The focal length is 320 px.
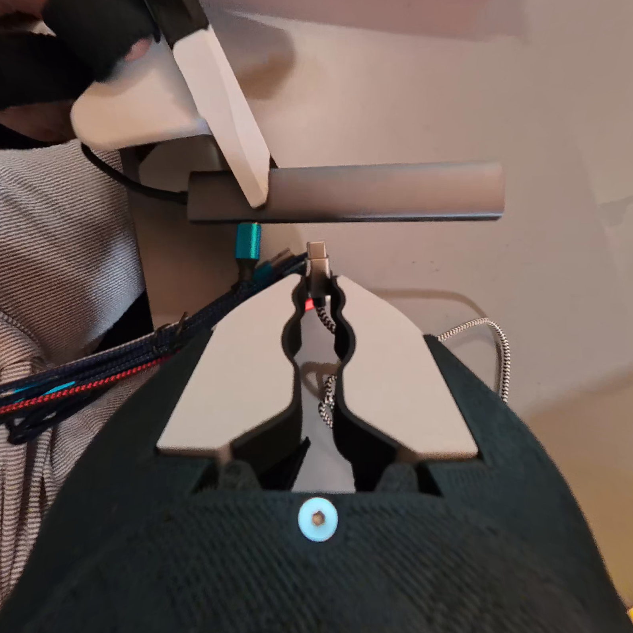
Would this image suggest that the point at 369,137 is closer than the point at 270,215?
No

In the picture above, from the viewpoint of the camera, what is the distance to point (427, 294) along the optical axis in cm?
20.7

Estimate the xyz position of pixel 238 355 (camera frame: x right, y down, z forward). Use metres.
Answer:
(-0.021, 0.010, 0.088)

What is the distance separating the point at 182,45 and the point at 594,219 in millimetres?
293

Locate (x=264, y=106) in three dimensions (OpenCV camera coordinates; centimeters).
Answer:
(-3.2, -13.0, 19.0)

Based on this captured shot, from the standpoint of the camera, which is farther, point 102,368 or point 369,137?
point 369,137

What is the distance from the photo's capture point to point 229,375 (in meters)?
0.082

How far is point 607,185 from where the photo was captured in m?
0.245

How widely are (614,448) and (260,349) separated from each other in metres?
0.279

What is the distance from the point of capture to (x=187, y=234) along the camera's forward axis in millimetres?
177

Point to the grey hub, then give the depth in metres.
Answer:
(384, 191), 0.123 metres

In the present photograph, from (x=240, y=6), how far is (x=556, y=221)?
0.854 ft

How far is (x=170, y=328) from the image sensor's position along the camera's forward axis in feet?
0.449

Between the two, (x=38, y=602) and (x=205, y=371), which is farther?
(x=205, y=371)

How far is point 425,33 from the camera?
21.7 centimetres

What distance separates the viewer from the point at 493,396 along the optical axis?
7.8cm

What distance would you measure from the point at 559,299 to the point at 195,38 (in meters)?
0.262

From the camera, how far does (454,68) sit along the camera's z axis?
0.220 m
